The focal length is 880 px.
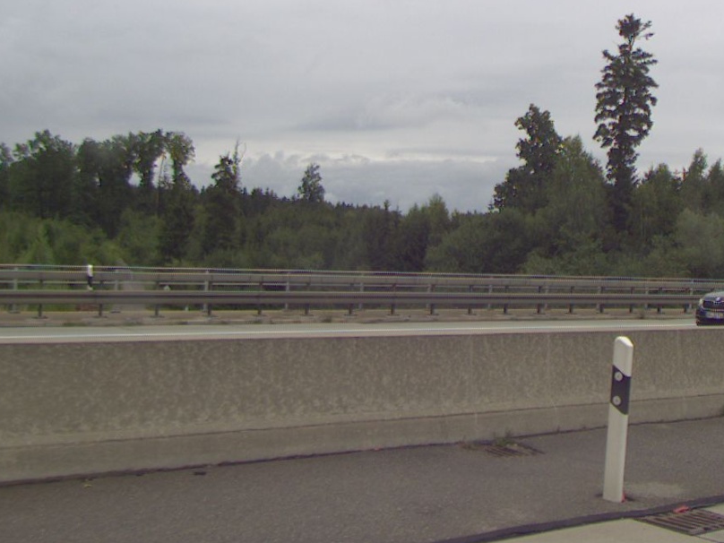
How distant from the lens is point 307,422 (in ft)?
22.8

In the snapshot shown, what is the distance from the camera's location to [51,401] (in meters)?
6.17

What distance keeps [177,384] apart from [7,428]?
1145 millimetres

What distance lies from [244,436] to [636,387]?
4077 millimetres

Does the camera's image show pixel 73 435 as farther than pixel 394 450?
No

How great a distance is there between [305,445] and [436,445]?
1176 millimetres

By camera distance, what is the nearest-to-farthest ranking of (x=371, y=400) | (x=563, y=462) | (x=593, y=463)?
(x=593, y=463) < (x=563, y=462) < (x=371, y=400)

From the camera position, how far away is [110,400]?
6.31 meters

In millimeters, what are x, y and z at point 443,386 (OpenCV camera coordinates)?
(705, 952, 7541)

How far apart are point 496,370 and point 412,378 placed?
86cm

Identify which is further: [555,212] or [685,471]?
[555,212]

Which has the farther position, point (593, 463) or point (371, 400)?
point (371, 400)

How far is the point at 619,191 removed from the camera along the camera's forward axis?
77.2 m

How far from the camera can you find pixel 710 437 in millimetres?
7657

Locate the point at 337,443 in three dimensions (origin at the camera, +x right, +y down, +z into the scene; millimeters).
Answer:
(-180, 1307, 7021)

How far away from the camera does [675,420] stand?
27.5 ft

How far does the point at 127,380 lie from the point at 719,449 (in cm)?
476

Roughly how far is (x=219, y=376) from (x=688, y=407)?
4.91 m

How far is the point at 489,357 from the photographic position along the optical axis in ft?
25.6

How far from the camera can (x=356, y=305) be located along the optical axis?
2588 cm

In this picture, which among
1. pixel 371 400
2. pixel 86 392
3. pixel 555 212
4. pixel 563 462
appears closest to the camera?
pixel 86 392

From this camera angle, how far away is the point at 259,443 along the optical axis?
6.74 meters

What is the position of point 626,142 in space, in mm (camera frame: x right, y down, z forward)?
(24073, -11310, 78081)
